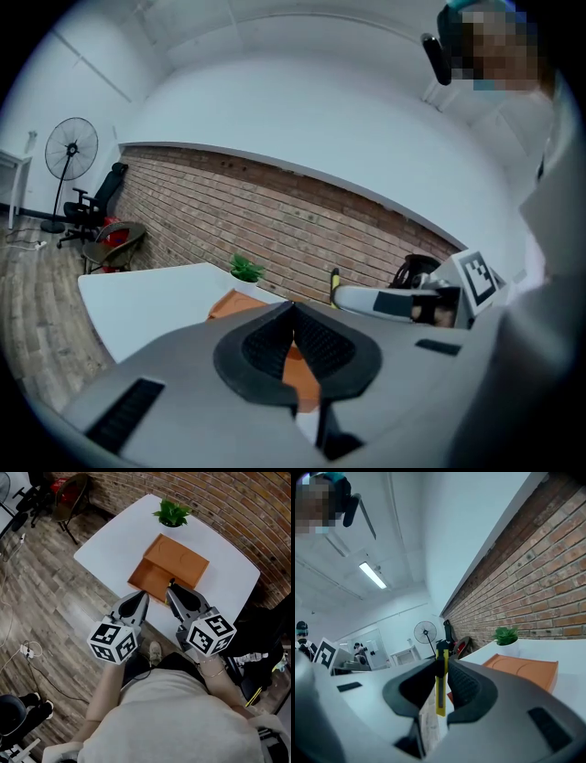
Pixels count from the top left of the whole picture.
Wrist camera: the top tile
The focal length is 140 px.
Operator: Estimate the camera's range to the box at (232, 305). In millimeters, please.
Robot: Roughly 317 mm
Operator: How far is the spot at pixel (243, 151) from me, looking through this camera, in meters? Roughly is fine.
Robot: Roughly 0.75 m
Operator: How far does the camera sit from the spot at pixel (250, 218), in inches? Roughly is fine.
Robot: Roughly 33 in
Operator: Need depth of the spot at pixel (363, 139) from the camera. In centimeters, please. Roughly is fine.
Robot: Roughly 70 cm
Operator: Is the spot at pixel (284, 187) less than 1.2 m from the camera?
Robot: Yes
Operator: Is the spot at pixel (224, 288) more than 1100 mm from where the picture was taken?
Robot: No
